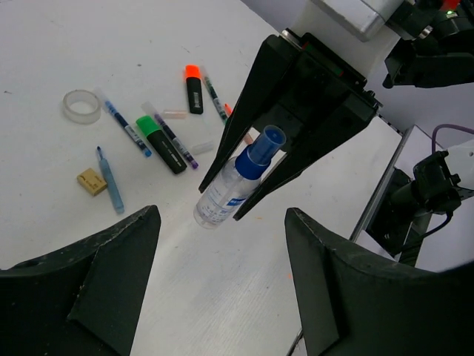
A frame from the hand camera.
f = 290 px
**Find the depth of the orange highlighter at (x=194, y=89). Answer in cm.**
Its depth is about 51.9 cm.

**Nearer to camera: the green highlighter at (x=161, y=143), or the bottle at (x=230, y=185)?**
The bottle is nearer.

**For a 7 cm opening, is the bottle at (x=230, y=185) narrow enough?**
yes

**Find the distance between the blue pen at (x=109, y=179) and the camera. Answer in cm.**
The depth is 39.4 cm.

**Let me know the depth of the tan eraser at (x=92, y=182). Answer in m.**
The tan eraser at (x=92, y=182) sits about 0.381 m away.

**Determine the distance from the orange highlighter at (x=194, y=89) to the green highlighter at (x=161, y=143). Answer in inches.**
~5.4 in

